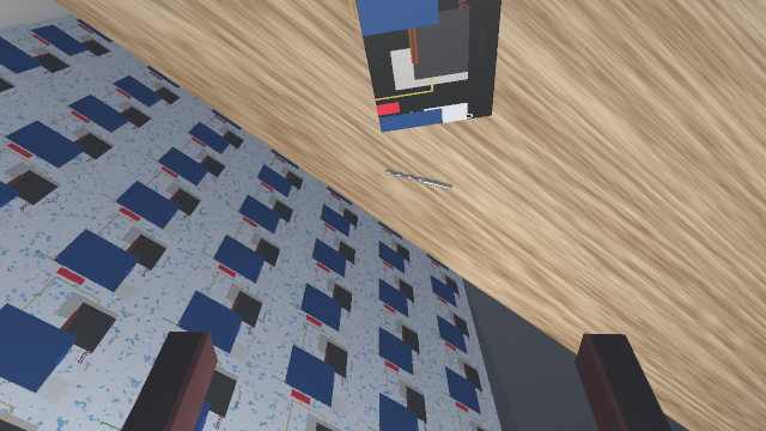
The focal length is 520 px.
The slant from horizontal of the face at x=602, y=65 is 0 degrees.
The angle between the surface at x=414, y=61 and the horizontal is 32 degrees.
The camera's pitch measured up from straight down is 27 degrees.
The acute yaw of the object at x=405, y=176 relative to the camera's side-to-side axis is 15 degrees.
